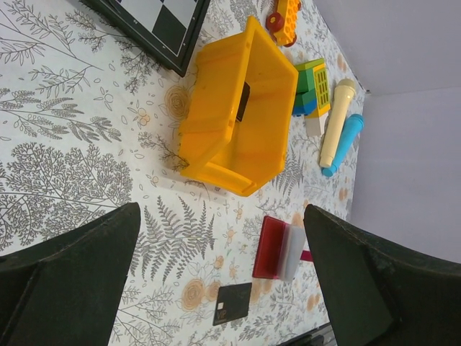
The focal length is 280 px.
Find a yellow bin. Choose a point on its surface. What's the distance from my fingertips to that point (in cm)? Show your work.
Where the fingertips would meet: at (221, 209), depth ≈ 14.9 cm
Yellow bin: at (233, 154), depth ≈ 40.2 cm
Ahead = object depth - fingertip depth = 40.2 - 14.9 = 25.3 cm
Right of the fingertips ≈ 1.3 cm
Down from the fingertips ≈ -4.8 cm
Straight-line distance = √(ahead² + right² + down²) = √(25.3² + 1.3² + (-4.8)²) = 25.8 cm
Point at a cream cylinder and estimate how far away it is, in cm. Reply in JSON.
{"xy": [344, 90], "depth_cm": 67.6}
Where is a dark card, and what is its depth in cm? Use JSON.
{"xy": [233, 302], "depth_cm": 42.4}
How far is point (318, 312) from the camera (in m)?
0.70
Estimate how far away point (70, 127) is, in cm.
23.7
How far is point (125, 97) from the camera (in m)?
0.28
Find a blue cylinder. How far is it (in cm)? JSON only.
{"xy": [353, 127], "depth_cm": 73.5}
